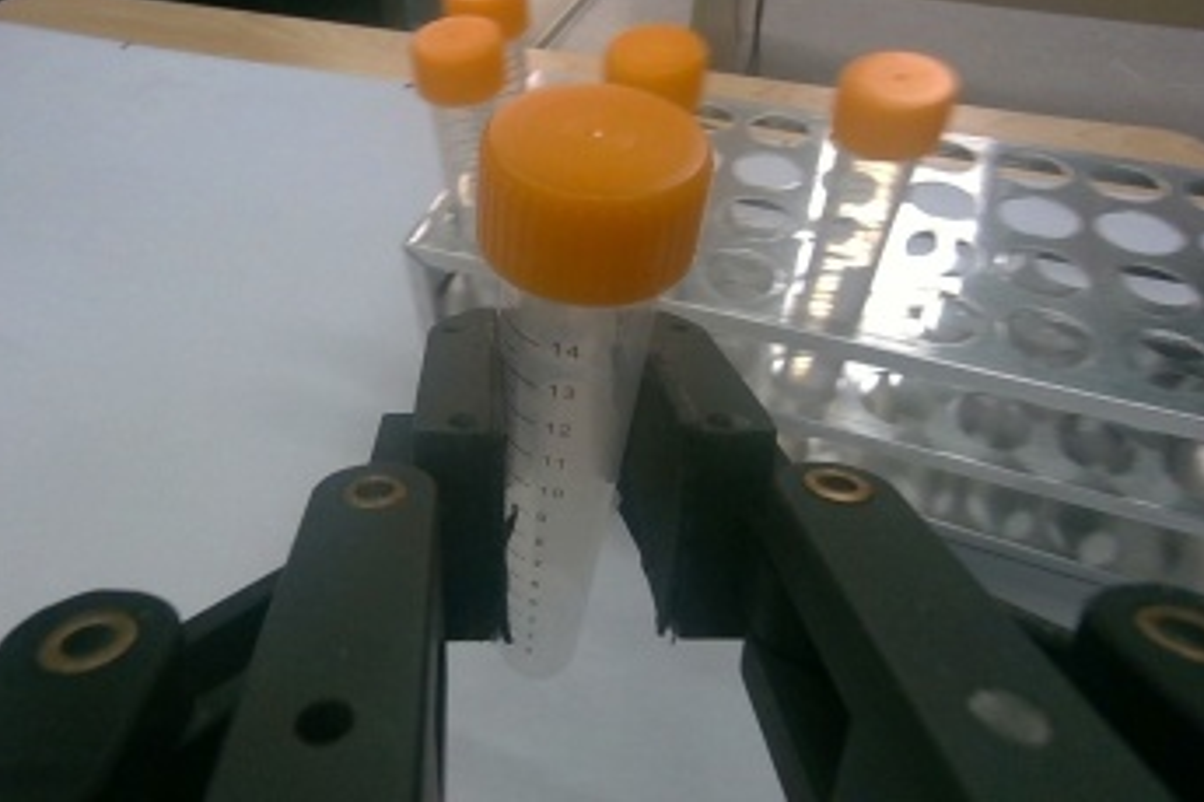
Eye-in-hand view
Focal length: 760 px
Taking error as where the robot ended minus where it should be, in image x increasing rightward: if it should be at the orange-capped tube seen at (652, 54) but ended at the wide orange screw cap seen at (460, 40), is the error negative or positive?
Negative.
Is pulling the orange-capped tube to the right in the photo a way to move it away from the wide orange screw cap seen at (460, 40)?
Yes.
